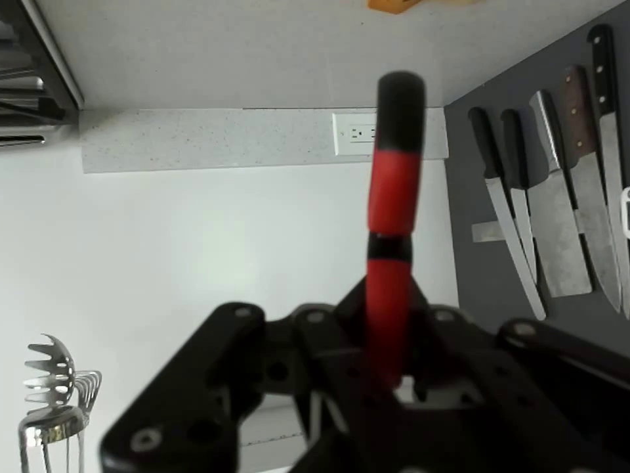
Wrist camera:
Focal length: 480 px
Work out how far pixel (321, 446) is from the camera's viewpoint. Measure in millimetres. Somewhere near 85 millimetres.
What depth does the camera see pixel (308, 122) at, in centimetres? Roughly 91.6 centimetres from the viewpoint.
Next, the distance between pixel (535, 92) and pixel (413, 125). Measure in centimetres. Looks like 75.5 centimetres.
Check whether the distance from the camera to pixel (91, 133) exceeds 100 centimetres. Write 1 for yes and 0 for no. 0
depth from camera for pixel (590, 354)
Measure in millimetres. 112 millimetres.
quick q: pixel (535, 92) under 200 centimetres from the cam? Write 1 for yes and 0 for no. 1
